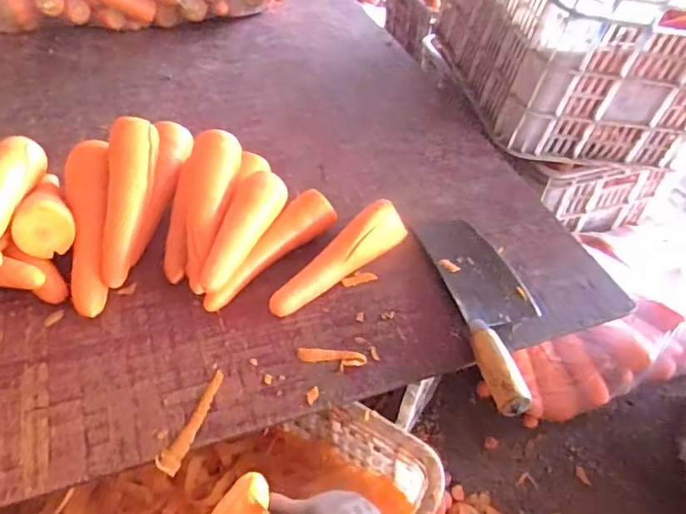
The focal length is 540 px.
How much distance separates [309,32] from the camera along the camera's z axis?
40.44 inches

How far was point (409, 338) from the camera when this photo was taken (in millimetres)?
563

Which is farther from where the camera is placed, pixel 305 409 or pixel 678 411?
pixel 678 411

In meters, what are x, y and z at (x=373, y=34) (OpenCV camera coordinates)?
(0.058, -0.427, 1.039)

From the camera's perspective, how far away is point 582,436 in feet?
2.896

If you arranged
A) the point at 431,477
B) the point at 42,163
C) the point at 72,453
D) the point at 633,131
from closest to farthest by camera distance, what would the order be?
the point at 72,453, the point at 431,477, the point at 42,163, the point at 633,131

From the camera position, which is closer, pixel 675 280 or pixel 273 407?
pixel 273 407

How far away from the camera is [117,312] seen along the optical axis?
571 millimetres

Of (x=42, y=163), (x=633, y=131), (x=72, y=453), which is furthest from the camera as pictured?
(x=633, y=131)

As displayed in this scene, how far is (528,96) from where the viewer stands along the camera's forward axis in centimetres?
77.0

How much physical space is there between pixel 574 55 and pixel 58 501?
0.822m

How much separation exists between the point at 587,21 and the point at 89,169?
63.9cm

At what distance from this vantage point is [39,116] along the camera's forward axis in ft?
2.627

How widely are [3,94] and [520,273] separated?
79.9cm

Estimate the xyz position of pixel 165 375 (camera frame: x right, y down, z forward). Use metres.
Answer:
(-0.172, 0.115, 0.524)

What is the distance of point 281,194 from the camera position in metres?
0.630

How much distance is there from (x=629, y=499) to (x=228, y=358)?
662mm

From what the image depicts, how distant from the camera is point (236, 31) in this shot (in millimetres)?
1016

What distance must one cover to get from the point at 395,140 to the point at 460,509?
1.797 feet

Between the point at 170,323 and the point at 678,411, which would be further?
the point at 678,411

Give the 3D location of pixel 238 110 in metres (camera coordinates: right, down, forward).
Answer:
(-0.162, -0.228, 0.839)

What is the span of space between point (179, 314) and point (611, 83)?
2.132 ft

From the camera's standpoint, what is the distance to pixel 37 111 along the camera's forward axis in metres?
0.807
